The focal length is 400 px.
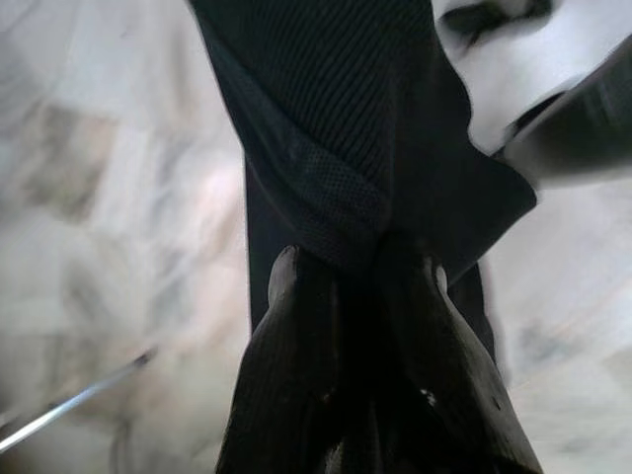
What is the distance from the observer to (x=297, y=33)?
3.01 inches

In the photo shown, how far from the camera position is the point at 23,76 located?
3.461 ft

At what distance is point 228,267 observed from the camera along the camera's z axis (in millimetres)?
949

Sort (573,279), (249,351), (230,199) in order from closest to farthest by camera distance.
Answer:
(249,351) < (573,279) < (230,199)

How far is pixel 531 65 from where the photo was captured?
27.31 inches

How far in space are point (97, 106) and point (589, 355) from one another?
1226 millimetres

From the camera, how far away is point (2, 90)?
1.085 metres

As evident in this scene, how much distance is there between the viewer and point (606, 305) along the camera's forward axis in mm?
732

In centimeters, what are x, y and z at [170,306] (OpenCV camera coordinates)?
(-38.1, 18.1, 101.9)

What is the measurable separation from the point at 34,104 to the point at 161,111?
0.405 metres

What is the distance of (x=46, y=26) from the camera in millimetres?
1008

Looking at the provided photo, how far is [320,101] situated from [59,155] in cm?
121.3

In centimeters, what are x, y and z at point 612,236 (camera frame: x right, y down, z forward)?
(52.3, 0.1, 71.0)

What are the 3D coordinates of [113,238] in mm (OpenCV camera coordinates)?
(-541, 7, 1044)

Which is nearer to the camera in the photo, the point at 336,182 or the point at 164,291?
the point at 336,182

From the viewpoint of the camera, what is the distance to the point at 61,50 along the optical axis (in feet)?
3.292

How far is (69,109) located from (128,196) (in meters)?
0.277

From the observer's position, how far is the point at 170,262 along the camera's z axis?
0.999m

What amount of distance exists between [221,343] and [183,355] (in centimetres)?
12.7

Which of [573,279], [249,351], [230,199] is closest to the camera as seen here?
[249,351]

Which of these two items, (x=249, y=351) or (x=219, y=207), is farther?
(x=219, y=207)

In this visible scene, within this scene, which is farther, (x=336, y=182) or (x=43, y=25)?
(x=43, y=25)

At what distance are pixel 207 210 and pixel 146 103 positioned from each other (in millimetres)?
298
